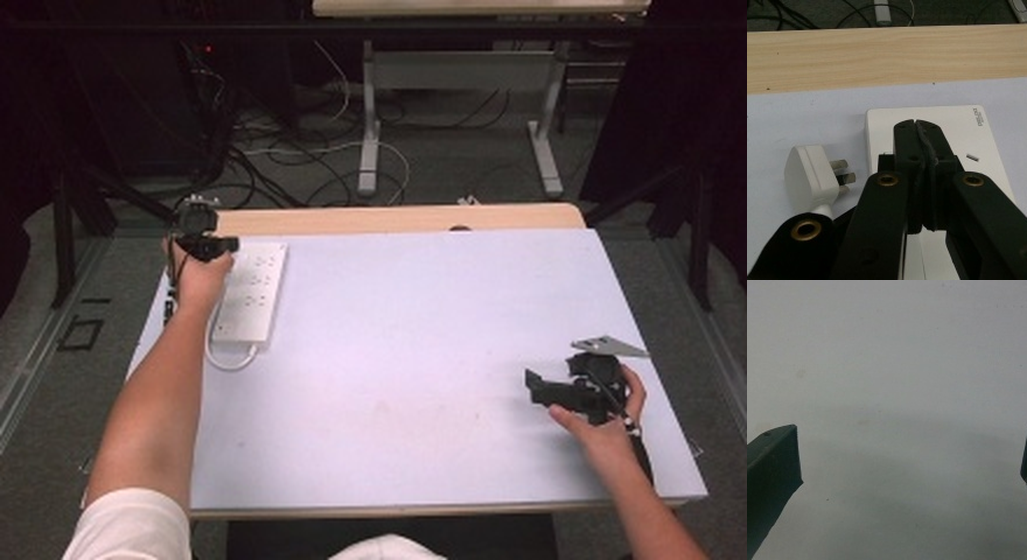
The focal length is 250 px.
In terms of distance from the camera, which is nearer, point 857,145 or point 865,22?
point 857,145

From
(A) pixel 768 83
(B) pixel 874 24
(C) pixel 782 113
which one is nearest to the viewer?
(C) pixel 782 113

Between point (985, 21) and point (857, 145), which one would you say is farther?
point (985, 21)

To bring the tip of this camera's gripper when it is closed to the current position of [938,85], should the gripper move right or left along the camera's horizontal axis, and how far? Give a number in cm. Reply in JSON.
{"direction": "right", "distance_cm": 3.1}

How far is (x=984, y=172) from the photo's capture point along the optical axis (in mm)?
155

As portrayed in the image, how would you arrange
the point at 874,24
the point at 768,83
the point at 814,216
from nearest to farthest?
the point at 814,216, the point at 768,83, the point at 874,24

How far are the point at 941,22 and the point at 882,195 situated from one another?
1.302 metres

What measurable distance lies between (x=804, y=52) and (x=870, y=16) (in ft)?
3.572

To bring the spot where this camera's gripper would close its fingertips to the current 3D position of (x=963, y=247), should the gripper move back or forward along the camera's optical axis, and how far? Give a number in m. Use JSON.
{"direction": "back", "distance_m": 0.041}

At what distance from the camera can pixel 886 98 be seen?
207mm

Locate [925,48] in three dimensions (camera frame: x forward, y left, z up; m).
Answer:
(0.269, -0.042, 0.098)

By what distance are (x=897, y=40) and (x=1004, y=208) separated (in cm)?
24.4

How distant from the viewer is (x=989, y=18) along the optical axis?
1.252 meters

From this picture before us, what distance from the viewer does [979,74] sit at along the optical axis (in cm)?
25.7

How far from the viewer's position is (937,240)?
0.441 ft

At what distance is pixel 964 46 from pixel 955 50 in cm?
1.4

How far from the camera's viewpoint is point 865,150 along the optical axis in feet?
0.603

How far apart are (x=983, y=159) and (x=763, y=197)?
0.465ft

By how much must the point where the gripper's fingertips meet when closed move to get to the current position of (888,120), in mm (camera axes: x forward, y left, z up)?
(58, 13, 15)

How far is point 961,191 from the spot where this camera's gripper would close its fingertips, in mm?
44

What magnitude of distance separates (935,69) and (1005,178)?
141 millimetres

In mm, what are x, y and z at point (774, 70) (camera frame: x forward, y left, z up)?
(240, 104, 65)

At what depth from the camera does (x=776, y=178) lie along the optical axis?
170 mm

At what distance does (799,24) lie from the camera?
116.6 centimetres

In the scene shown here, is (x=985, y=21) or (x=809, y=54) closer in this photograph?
(x=809, y=54)

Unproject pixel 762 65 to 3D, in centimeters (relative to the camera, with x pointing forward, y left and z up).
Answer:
(24.2, 11.6, 7.0)

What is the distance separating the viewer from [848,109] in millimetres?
200
